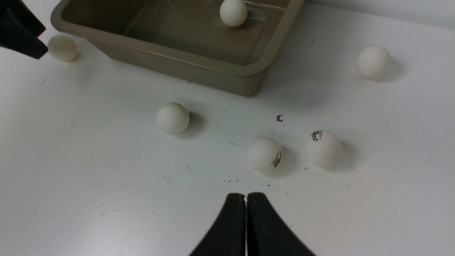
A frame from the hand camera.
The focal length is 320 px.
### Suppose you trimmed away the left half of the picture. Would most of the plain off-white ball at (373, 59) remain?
yes

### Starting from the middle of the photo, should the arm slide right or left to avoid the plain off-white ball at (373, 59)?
left

